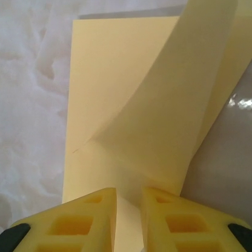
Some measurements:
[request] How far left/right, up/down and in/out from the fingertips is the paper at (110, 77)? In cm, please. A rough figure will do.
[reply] left 1 centimeter; up 4 centimeters; forward 2 centimeters
